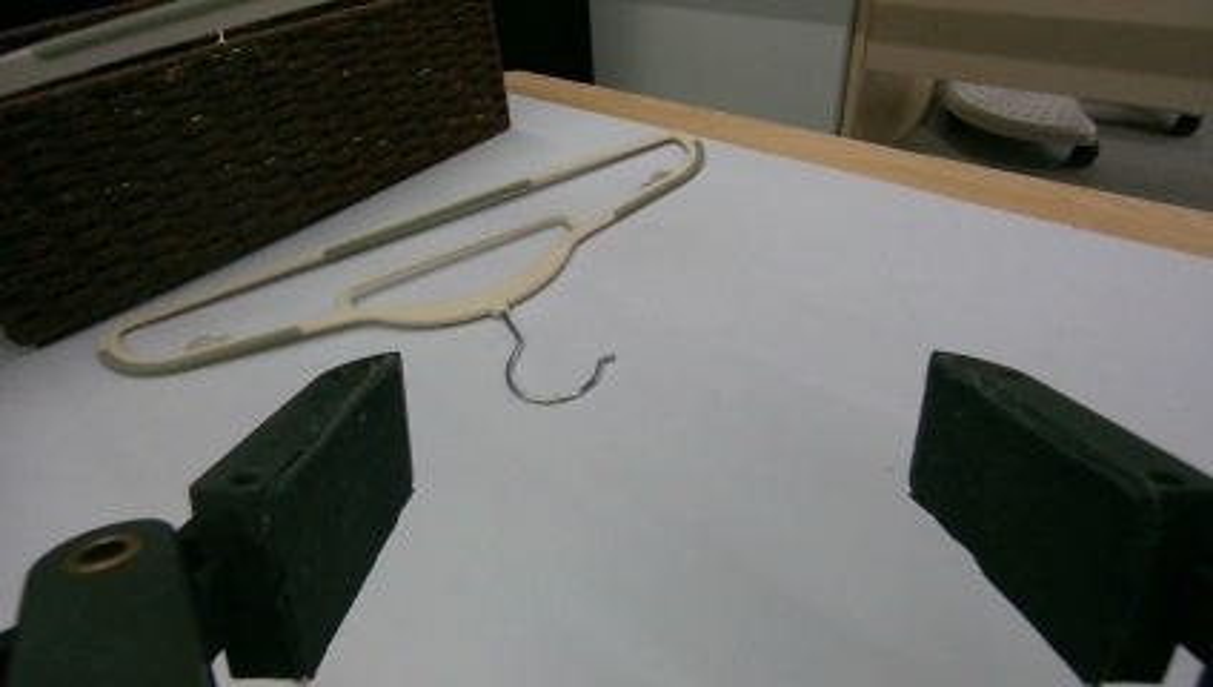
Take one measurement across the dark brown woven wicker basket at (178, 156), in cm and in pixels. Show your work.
Real size ≈ 12.3 cm
Edge pixels: (208, 41), (268, 241)
Size in pixels = √((268 - 208)² + (241 - 41)²) = 209 px
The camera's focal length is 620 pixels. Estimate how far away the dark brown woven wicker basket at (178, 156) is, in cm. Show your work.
Distance from the camera = focal length × real size / size in pixels = 620 × 12.3 / 209 = 36.5 cm
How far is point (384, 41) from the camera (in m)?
0.433
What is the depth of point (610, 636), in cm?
20.4
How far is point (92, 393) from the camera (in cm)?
32.7
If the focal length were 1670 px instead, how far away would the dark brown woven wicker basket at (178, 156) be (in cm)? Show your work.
Distance from the camera = focal length × real size / size in pixels = 1670 × 12.3 / 209 = 98.3 cm
